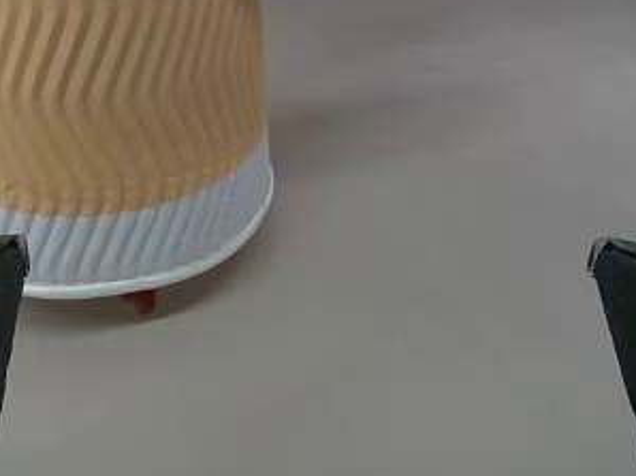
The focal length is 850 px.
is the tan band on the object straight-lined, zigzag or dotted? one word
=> Zigzag
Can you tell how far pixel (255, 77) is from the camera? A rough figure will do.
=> The estimated depth of pixel (255, 77) from the camera is 7 in.
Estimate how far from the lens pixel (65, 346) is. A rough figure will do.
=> Relative to the camera, pixel (65, 346) sits at a depth of 7 in.
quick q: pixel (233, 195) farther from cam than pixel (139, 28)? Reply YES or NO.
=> YES
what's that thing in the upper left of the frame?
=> ridged paper cup, upside down
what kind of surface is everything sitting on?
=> It's a plain, smooth greyish surface, like a tabletop.
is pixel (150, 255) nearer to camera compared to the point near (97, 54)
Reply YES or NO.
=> NO
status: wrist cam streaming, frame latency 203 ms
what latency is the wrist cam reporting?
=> The wrist cam reports a frame latency of 203 ms.
